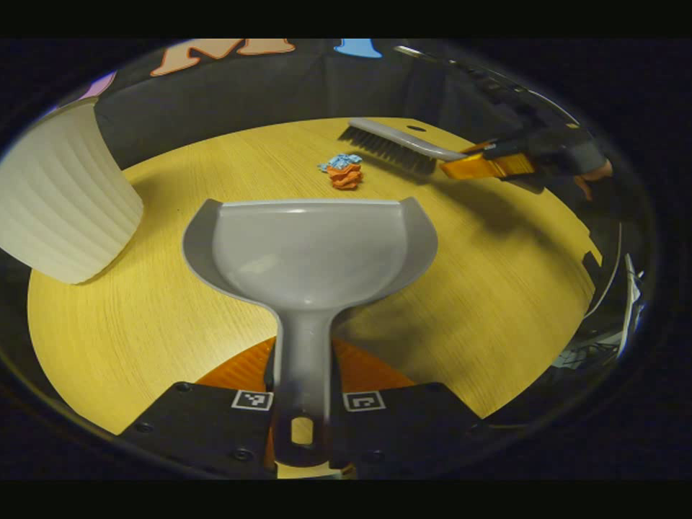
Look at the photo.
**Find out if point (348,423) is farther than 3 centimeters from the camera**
Yes

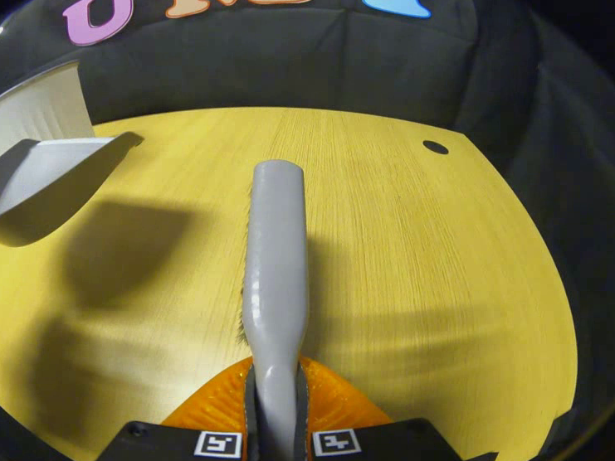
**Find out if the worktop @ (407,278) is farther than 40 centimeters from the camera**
No

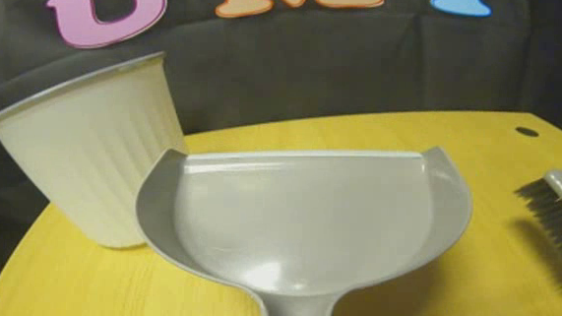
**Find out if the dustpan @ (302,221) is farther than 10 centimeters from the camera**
Yes

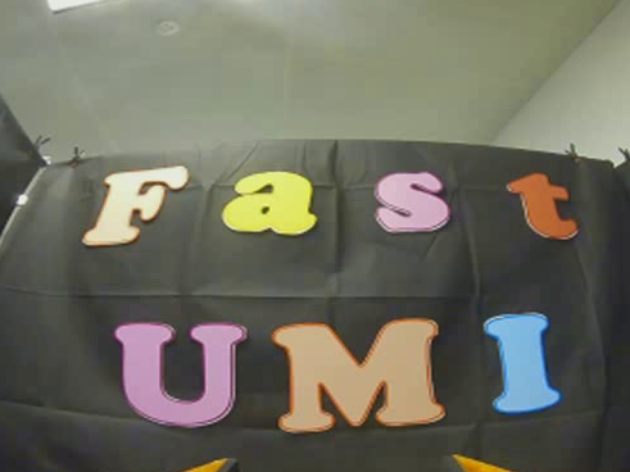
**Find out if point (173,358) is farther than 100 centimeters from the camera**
No

